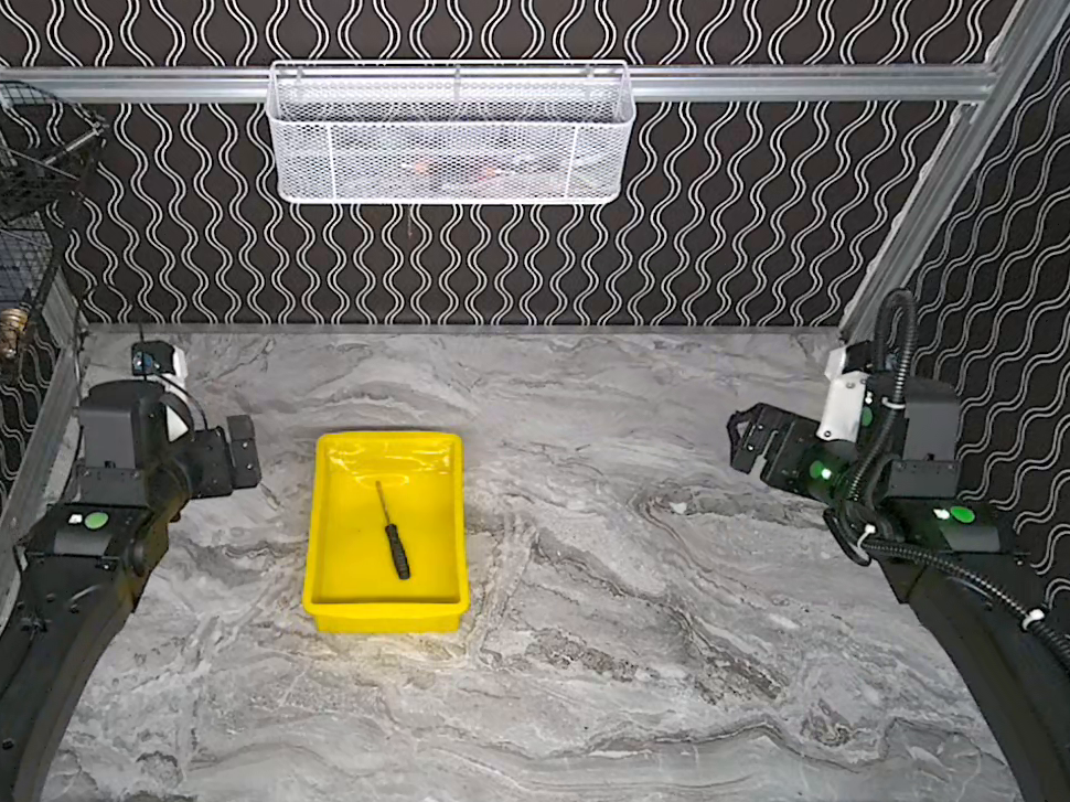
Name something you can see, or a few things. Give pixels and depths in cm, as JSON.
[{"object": "black handled screwdriver", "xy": [402, 568], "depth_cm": 96.4}, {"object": "yellow plastic bin", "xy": [352, 584], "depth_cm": 95.9}, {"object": "aluminium back crossbar", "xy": [42, 84], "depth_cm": 93.8}]
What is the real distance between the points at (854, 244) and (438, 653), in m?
0.808
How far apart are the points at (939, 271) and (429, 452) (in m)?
0.710
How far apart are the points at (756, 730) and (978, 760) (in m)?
0.221
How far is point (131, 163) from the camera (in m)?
1.057
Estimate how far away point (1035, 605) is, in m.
0.512
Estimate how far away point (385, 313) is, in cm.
125.4
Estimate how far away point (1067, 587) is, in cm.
85.0
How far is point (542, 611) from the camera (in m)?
0.952
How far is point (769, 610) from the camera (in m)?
0.953
